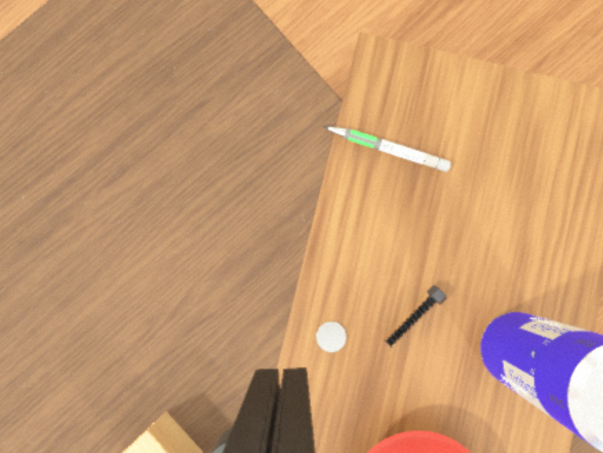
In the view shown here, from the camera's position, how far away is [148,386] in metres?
0.362

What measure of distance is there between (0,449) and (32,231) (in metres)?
0.161

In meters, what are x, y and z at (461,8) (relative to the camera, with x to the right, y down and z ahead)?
(0.369, -0.501, 1.104)

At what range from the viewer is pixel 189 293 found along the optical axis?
36.5 cm

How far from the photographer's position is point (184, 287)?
1.200ft

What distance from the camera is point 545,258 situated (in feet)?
1.167

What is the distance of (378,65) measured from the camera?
1.212 ft

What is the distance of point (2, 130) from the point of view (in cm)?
37.8

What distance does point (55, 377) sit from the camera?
1.199 ft

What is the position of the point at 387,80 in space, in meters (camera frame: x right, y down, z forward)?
(0.066, -0.111, 0.369)

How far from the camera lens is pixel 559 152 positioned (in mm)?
360

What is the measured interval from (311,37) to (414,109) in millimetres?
825
